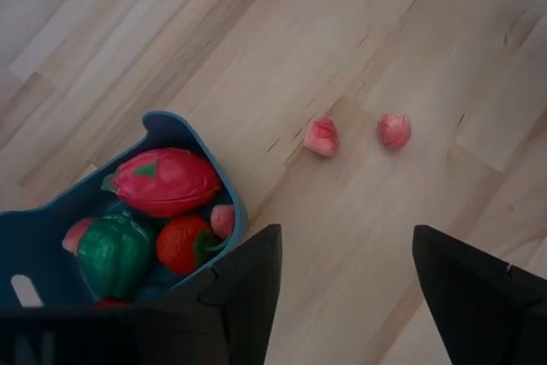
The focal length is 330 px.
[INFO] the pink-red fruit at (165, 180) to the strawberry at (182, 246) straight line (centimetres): 4.5
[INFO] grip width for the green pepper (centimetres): 4.6
